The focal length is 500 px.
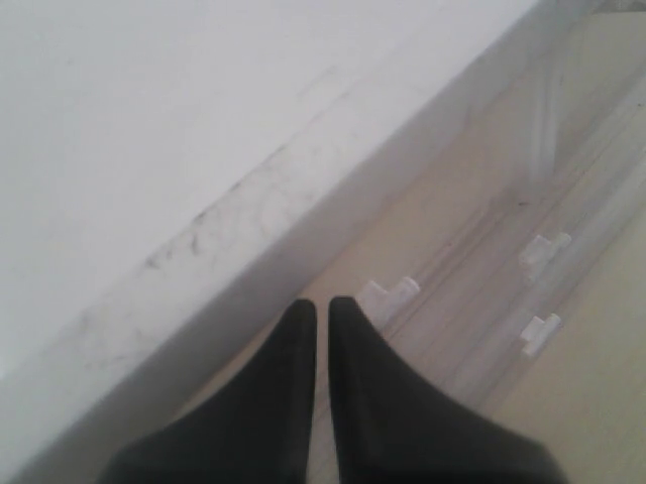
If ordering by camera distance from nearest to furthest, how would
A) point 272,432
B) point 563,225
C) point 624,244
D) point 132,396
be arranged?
point 272,432, point 132,396, point 563,225, point 624,244

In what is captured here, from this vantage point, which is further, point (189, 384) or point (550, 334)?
point (550, 334)

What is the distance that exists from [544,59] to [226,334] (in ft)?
0.398

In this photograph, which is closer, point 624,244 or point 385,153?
point 385,153

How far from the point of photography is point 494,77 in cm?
12.0

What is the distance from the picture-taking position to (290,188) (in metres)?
0.103

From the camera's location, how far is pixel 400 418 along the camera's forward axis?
6.5cm

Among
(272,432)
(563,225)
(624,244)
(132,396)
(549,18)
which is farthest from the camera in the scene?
(624,244)

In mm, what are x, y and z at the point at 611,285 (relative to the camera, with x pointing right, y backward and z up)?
(173, -300, -40)

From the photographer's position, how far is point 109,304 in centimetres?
9.7

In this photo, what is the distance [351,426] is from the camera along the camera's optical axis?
0.068 meters

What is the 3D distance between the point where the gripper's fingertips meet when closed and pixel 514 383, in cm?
20.8

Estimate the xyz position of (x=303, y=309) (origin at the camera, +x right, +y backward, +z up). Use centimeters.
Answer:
(-0.4, -10.7, -1.9)

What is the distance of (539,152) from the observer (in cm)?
17.6

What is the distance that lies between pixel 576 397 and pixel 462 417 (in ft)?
0.814

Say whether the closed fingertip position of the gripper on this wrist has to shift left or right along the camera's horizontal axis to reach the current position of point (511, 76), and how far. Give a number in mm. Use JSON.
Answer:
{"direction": "right", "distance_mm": 46}

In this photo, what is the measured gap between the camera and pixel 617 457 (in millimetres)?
249

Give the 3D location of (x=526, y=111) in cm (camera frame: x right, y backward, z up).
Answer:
(6.5, -15.8, 3.4)

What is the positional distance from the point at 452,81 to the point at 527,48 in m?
0.027

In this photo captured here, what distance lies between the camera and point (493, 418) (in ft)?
0.918

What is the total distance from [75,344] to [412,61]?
0.304 ft

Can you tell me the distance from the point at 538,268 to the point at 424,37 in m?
0.138

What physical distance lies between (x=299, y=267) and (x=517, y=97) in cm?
9.3

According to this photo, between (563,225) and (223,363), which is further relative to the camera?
(563,225)

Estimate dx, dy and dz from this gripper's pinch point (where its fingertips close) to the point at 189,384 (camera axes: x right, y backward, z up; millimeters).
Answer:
(-28, 19, -1)

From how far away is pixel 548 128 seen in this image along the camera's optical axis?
0.169 metres

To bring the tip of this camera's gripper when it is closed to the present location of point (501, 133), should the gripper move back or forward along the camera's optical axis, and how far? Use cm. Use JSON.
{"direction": "forward", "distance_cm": 3.9}
